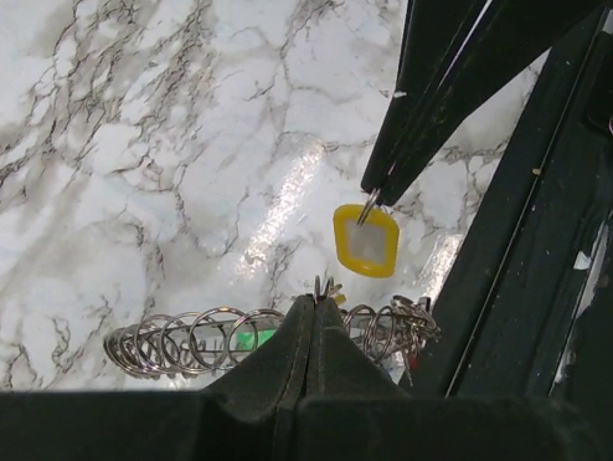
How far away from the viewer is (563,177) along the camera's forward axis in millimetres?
388

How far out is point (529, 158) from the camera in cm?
39.3

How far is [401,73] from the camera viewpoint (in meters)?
0.111

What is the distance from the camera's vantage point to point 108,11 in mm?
397

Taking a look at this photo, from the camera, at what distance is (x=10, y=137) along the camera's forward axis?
355 mm

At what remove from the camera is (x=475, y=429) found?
0.101 feet

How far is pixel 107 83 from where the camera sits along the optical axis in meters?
0.376

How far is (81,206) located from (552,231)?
35.1cm

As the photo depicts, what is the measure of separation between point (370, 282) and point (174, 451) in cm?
31.7

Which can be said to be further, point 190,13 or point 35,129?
point 190,13

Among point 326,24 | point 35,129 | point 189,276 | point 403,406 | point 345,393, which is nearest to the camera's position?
point 403,406

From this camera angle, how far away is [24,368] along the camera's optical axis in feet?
1.008

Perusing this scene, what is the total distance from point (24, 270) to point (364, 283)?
0.226 meters

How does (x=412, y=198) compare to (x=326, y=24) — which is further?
(x=326, y=24)

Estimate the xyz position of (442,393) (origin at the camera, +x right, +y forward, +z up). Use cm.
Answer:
(9.4, 32.6, -11.2)

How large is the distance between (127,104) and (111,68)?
1.34 inches

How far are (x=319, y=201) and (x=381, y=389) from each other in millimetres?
287

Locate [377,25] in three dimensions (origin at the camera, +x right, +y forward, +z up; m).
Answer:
(0.062, 0.417, 0.175)

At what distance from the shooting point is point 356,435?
3.1 cm

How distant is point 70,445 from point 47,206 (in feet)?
1.150

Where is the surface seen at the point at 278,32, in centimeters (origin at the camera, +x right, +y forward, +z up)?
(-2.2, 40.5, 16.2)

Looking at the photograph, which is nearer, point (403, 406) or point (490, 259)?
point (403, 406)

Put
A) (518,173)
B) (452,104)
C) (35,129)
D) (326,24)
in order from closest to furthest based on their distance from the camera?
(452,104)
(35,129)
(518,173)
(326,24)
